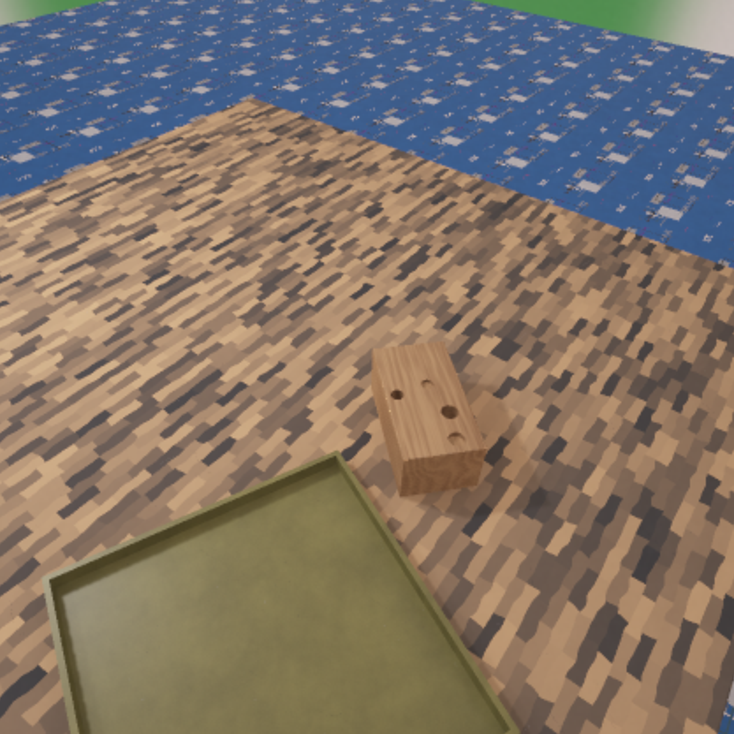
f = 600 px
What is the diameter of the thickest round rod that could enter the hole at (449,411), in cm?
1.8
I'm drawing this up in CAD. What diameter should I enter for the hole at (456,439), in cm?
1.7
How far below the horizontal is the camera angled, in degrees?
45
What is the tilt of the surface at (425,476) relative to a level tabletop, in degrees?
90
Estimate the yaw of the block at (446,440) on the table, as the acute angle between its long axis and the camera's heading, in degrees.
12
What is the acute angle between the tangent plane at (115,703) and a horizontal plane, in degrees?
0
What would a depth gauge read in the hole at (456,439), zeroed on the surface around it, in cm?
0.6
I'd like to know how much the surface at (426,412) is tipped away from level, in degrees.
0
